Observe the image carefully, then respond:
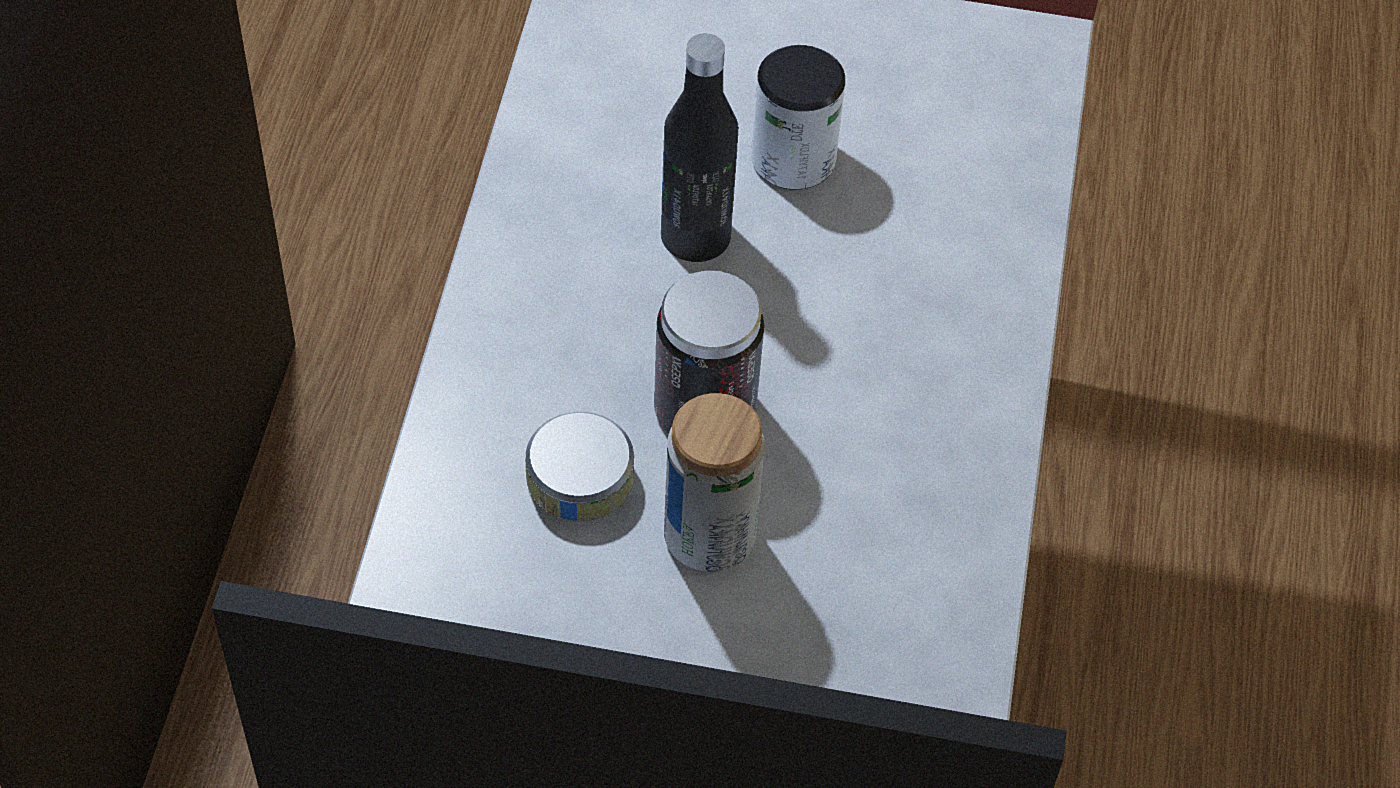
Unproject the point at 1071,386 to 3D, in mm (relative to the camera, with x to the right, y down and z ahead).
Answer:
(445, -9, 2914)

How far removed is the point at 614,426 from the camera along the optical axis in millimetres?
1910

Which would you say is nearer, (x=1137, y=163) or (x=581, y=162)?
(x=581, y=162)

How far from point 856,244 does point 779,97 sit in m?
0.147

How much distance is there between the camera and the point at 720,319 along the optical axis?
1849mm

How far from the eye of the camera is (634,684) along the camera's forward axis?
1479 mm

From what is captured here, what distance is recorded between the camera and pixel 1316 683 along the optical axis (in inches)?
106.08

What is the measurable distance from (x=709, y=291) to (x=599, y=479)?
16.9cm

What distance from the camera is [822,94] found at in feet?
6.613

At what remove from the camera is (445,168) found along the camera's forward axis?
307.4cm

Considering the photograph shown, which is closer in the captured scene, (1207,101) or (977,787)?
(977,787)

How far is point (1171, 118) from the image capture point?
3164 mm

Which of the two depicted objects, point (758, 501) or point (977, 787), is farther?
point (758, 501)

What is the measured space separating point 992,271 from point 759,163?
0.220m

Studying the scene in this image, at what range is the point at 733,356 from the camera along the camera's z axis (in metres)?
1.849

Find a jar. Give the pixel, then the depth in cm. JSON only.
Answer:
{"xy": [707, 342], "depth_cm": 183.6}

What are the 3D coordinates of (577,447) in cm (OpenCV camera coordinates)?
(-9.6, 4.2, 189.7)

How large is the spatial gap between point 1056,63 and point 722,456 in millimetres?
632
